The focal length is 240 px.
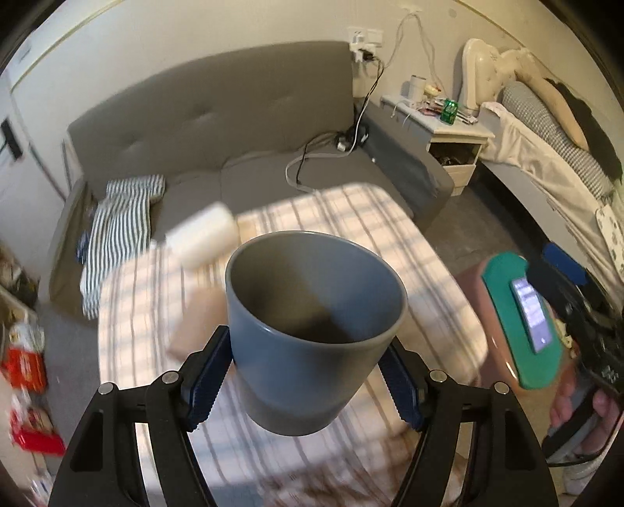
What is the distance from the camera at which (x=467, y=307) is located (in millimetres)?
302

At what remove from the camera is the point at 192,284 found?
34.2 cm

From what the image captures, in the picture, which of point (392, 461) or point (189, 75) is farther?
point (189, 75)

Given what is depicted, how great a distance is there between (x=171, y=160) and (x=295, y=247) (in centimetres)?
89.9

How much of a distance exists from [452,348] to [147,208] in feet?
2.917

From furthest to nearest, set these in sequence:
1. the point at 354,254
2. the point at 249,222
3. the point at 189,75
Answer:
the point at 189,75
the point at 249,222
the point at 354,254

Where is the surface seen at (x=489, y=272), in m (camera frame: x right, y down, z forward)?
(0.373, 0.011, 0.376)

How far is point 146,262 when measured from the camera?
0.366 m

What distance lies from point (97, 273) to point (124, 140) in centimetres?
49.2

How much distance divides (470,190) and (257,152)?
129.8 centimetres

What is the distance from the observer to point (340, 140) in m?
0.866

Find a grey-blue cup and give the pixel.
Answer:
(312, 331)

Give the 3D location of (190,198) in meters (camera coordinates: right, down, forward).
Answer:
(-0.399, -0.242, 0.752)

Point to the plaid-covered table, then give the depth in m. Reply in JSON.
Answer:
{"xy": [409, 250], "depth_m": 0.362}

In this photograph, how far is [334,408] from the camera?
96mm

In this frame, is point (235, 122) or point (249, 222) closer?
point (249, 222)

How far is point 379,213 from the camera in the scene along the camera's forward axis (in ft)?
1.336

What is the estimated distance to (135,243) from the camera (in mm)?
621

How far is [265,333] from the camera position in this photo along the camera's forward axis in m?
0.069
